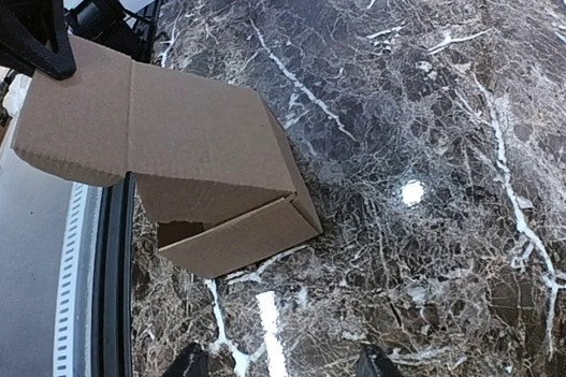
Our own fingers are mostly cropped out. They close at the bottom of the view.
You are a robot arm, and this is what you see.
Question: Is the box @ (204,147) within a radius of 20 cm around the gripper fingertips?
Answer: yep

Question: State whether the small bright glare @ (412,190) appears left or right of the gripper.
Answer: right

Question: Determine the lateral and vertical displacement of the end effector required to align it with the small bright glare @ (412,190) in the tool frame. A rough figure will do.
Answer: right by 9 cm, then down by 3 cm

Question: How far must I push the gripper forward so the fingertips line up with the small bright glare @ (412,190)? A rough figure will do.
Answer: about 16 cm

